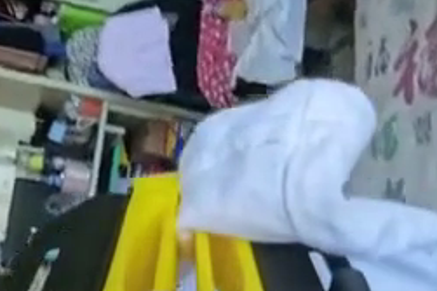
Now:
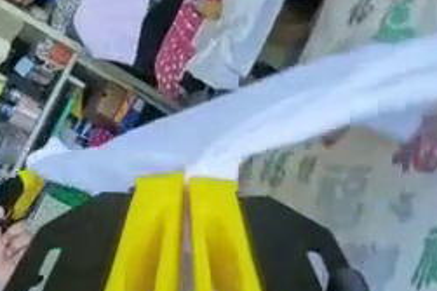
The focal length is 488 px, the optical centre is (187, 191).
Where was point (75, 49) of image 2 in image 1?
[105, 97]
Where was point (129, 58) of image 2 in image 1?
[169, 85]
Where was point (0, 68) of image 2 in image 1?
[33, 142]
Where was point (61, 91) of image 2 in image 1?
[104, 143]
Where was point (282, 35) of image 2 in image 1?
[313, 11]
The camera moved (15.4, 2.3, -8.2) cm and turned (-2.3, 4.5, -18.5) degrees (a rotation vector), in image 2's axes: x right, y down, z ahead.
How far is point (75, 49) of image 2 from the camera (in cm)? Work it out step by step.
In image 1: (105, 97)
Lens distortion: too large to triangulate
Depth ≈ 231.3 cm
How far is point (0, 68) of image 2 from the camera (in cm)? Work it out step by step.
In image 1: (33, 142)
Lens distortion: too large to triangulate
Depth ≈ 256.8 cm
